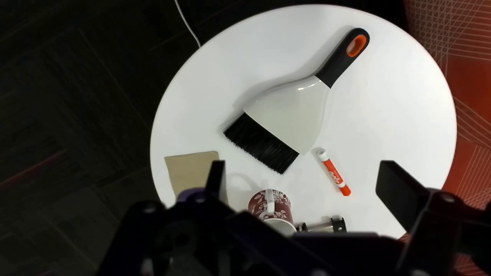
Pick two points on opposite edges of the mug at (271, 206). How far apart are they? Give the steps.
Real span ~ 9.5 cm
Edge pixels: (253, 195), (292, 219)
Apparent span = sqrt((292 - 253)**2 + (219 - 195)**2) = 46 px
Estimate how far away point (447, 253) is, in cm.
8.0
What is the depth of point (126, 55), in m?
1.17
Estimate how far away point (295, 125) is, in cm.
50.9
